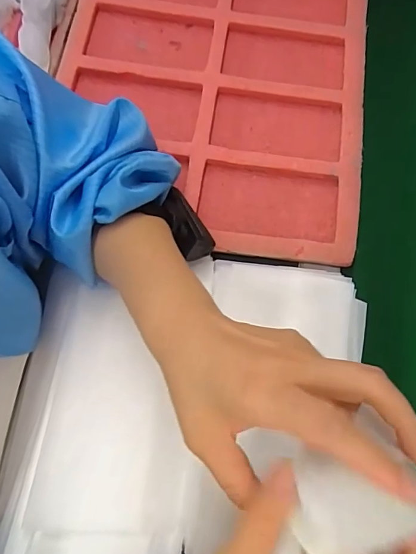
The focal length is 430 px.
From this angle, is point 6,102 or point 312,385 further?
point 6,102

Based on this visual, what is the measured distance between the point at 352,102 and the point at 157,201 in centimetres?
25.2

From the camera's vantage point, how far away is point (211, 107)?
466 mm

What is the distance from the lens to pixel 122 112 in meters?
0.358

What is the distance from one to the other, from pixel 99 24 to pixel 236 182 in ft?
0.838

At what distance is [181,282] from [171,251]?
0.037 metres

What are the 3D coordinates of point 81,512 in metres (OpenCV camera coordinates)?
(-0.092, 0.175, 0.357)

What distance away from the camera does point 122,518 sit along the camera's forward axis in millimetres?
359

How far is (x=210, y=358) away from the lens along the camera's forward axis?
9.77 inches

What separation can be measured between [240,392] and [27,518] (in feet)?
0.742

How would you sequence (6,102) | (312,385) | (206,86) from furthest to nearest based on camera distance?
(206,86) → (6,102) → (312,385)

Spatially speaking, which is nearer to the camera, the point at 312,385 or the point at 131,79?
the point at 312,385

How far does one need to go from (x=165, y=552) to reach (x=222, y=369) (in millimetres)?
209

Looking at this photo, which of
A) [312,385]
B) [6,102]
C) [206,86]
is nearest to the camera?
[312,385]

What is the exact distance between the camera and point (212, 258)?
0.420m

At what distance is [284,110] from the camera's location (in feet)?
1.504

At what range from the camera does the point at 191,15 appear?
1.580 ft

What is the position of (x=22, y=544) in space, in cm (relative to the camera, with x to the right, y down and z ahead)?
(-13.1, 19.1, 35.1)

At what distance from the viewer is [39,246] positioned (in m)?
0.365

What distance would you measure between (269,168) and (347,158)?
8.3 centimetres

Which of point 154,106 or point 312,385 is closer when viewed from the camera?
point 312,385

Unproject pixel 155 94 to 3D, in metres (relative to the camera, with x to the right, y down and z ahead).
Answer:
(-0.056, -0.205, 0.473)

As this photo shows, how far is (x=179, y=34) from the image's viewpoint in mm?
491
